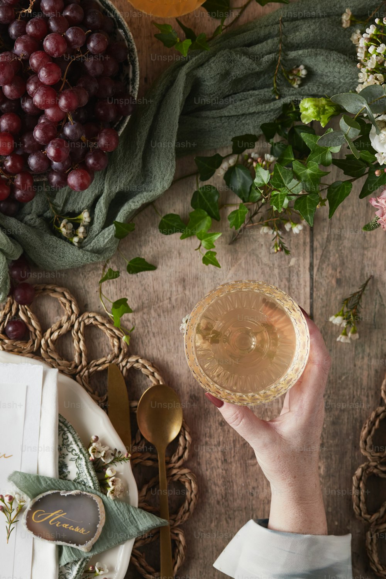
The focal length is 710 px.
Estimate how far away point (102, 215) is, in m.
0.635
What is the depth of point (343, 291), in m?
0.668
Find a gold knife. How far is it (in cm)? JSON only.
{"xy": [119, 404], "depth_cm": 64.5}
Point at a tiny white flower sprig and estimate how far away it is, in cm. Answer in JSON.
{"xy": [349, 315], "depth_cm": 66.0}
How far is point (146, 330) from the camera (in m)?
0.665
